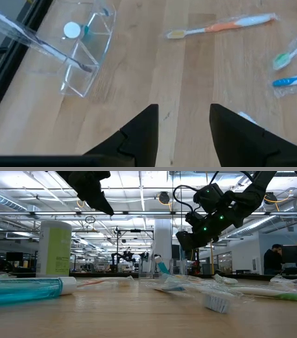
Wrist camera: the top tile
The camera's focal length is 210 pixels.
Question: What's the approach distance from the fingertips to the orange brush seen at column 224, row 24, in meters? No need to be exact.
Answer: 0.27 meters

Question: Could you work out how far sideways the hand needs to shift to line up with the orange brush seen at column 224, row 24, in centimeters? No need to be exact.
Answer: Right 9 centimeters

